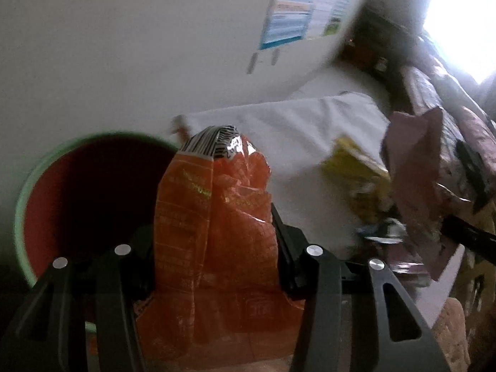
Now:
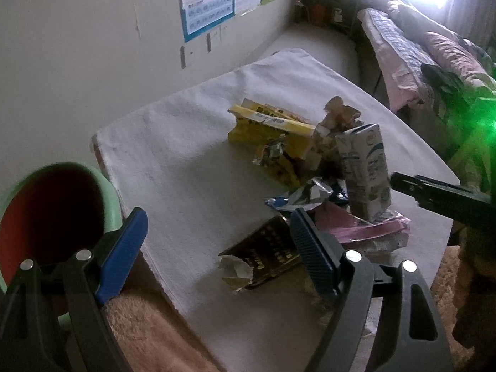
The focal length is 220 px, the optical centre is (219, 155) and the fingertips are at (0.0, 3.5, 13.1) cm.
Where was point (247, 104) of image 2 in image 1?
[345, 139]
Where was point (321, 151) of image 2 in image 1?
[392, 197]
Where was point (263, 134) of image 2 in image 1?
[355, 170]
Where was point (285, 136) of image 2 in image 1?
[378, 178]
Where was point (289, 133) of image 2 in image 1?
[381, 177]
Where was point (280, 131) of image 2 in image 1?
[374, 173]
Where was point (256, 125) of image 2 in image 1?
[352, 161]
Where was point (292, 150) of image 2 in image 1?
[378, 191]
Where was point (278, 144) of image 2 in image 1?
[370, 183]
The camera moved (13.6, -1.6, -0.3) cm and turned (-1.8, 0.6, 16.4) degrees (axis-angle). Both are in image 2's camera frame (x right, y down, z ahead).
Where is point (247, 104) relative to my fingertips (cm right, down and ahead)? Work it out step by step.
In image 1: (345, 139)
Lens distortion: too large to triangulate
Depth by eye: about 30.9 cm
Right of the camera: about 4.1 cm
Down from the camera: about -7.4 cm
Offset = (right, down, depth) - fingertips = (4.1, -7.4, 30.9) - (0.0, 3.5, 13.1) = (4.1, -10.9, 17.8) cm
Would the fingertips close on that exact spot? no
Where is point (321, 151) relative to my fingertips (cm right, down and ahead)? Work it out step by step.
In image 1: (392, 197)
Lens distortion: too large to triangulate
Depth by eye: about 25.9 cm
Right of the camera: about 13.0 cm
Down from the camera: about -0.5 cm
Offset = (right, down, depth) - fingertips = (13.0, -0.5, 25.9) - (0.0, 3.5, 13.1) = (13.0, -4.0, 12.8) cm
Would the fingertips close on that exact spot? no
